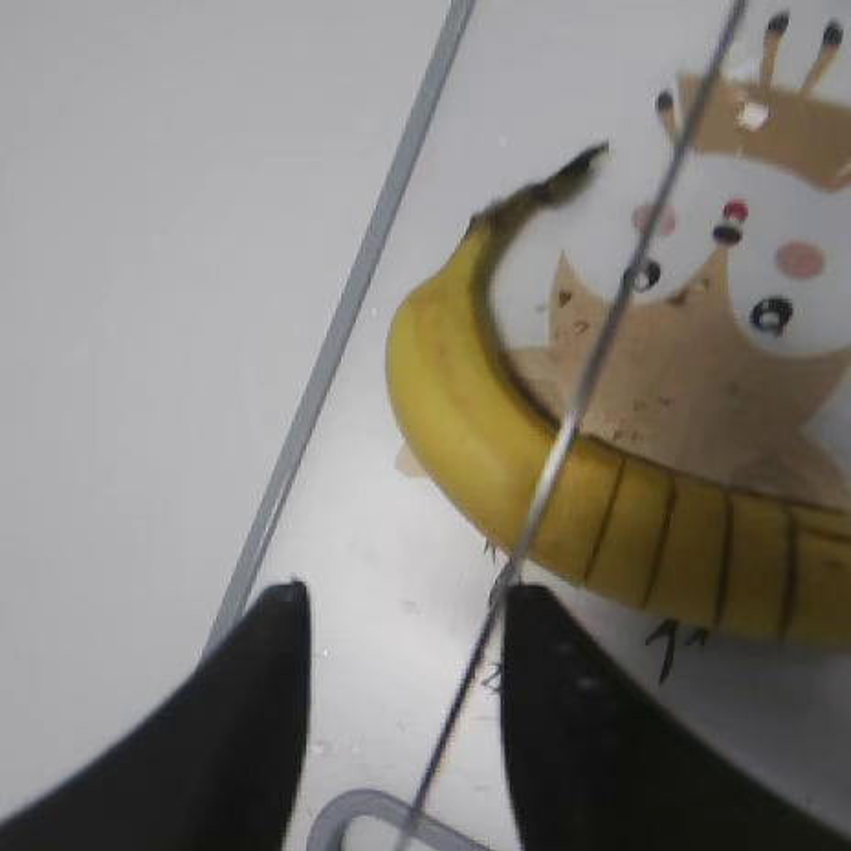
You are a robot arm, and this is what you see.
fingertip advance needed to reach the banana at (677, 545): 10.8 centimetres.
Euclidean distance to the blade at (567, 435) from fingertips: 14.1 centimetres.
the banana at (677, 545) lateral position vs fingertips: Right: 7.3 centimetres.
